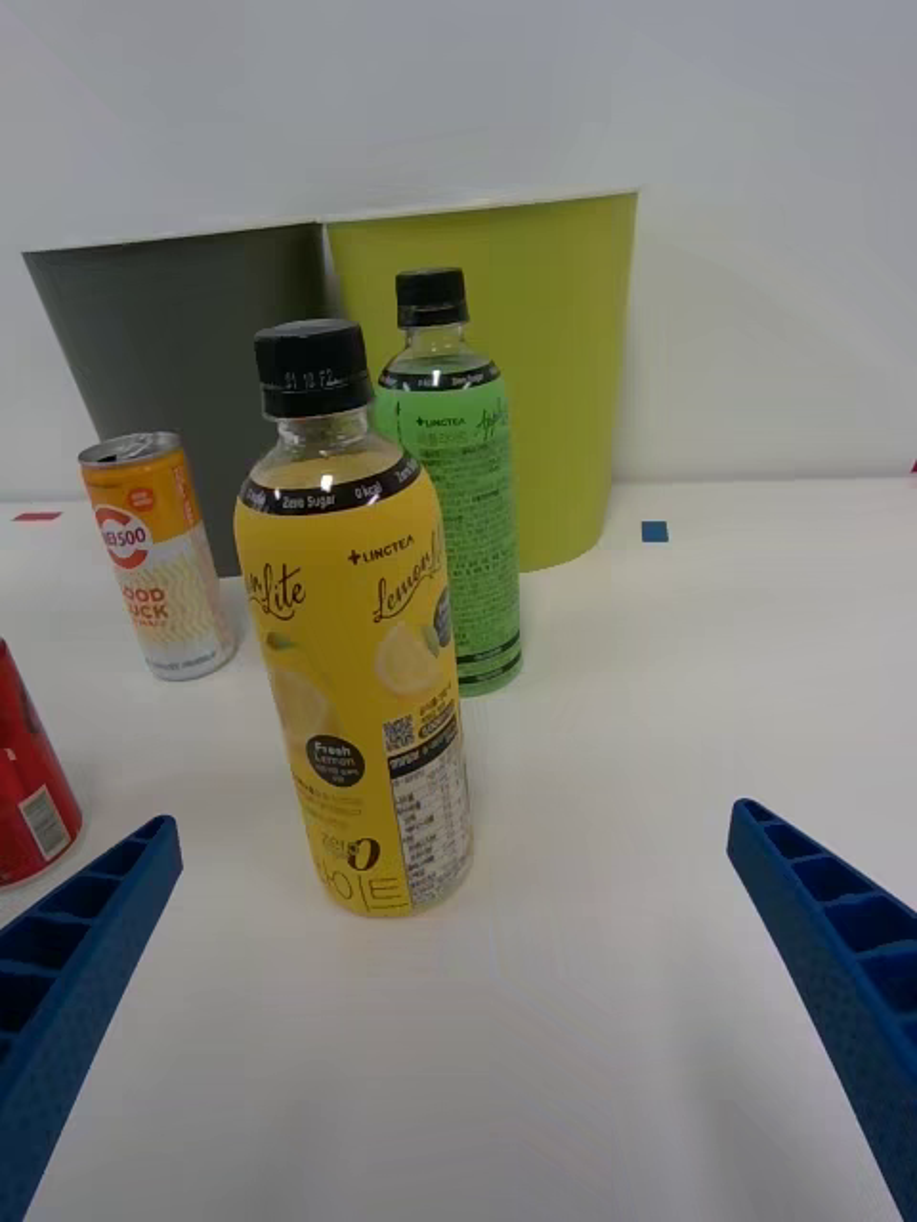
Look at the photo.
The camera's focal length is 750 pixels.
Query: A list sorted from nearest to farthest from the camera puts the bottle @ (342, 554) before the dark red can @ (39, 812). Is that order correct or wrong?
A) wrong B) correct
Result: B) correct
Query: If the camera were level and pointing due south, would the orange-and-white can @ (144, 503) be toward the west or east?
A) east B) west
Result: A) east
Query: Rotate the picture 270 degrees clockwise. Does the dark red can @ (39, 812) end up below or above the bottle @ (342, 554)?
A) above B) below
Result: B) below
Query: If a background remover erased everything farther away than the nearer of the orange-and-white can @ (144, 503) and the bottle @ (342, 554), would the orange-and-white can @ (144, 503) survive?
A) yes B) no
Result: B) no
Query: If the photo is rotated 180 degrees, on which side of the bottle @ (342, 554) does the dark red can @ (39, 812) appear, left or right?
A) right B) left
Result: A) right
